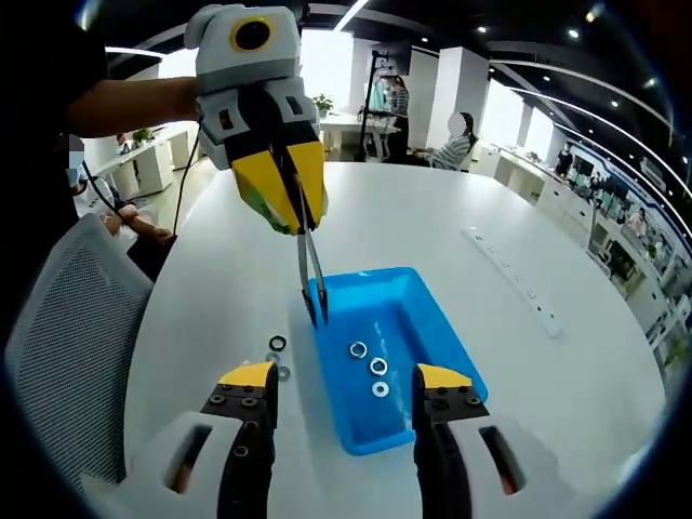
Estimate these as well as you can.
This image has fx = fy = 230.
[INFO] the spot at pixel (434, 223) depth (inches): 17.8
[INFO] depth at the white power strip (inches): 13.3
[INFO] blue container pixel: (433, 316)
